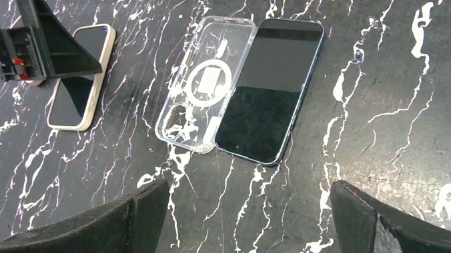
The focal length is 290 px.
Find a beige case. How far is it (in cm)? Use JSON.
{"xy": [85, 125], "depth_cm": 36.8}
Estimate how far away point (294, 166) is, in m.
0.259
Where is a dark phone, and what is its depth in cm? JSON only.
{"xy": [265, 100], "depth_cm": 27.5}
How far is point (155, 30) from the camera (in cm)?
36.9
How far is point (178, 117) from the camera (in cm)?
32.1
